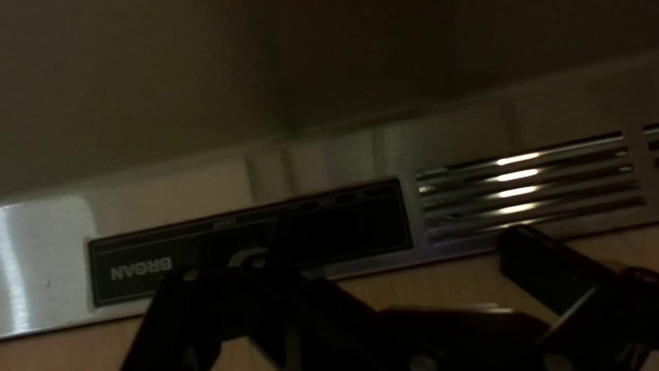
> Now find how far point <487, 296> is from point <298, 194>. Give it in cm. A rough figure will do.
9 cm
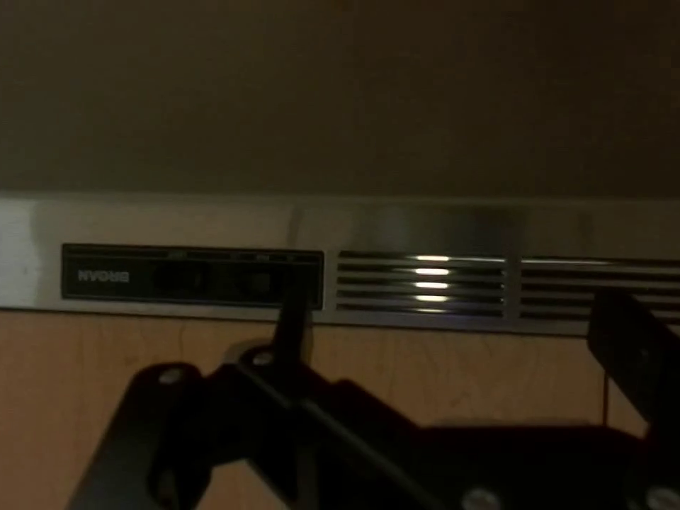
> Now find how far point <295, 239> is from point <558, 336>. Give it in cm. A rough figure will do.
14 cm
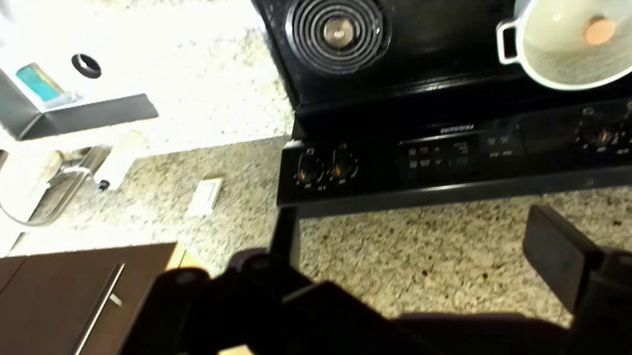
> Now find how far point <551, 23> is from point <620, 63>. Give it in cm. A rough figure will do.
14 cm
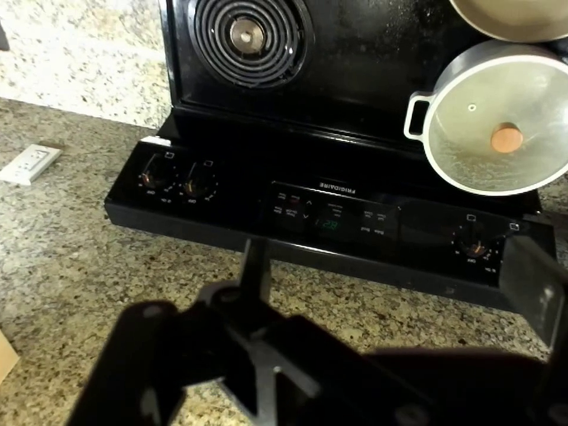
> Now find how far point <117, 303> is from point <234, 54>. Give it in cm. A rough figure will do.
48 cm
